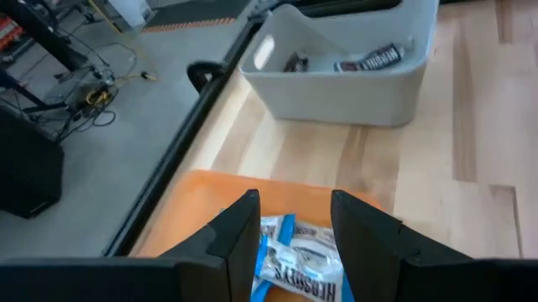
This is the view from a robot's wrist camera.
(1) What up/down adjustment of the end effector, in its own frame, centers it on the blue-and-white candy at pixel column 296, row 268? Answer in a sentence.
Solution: The gripper's vertical error to the blue-and-white candy at pixel column 296, row 268, expressed in its own frame, is 10.0 centimeters down.
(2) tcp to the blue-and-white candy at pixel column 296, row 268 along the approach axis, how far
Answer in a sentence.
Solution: The blue-and-white candy at pixel column 296, row 268 lies ahead of the gripper tips, along the gripper axis, by 7.1 centimeters.
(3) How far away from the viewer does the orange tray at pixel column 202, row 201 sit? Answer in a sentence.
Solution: The distance from the camera to the orange tray at pixel column 202, row 201 comes out to 27.4 centimeters.
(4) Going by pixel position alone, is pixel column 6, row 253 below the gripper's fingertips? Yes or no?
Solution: Yes.
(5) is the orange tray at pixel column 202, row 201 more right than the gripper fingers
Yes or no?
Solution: no
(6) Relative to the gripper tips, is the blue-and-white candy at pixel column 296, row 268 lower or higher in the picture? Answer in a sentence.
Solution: The blue-and-white candy at pixel column 296, row 268 is lower in the picture.
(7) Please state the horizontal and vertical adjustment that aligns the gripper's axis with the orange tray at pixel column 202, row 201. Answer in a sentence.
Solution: To line the gripper up with the orange tray at pixel column 202, row 201 in its own frame, it should move 8.0 centimeters left and 8.4 centimeters down.
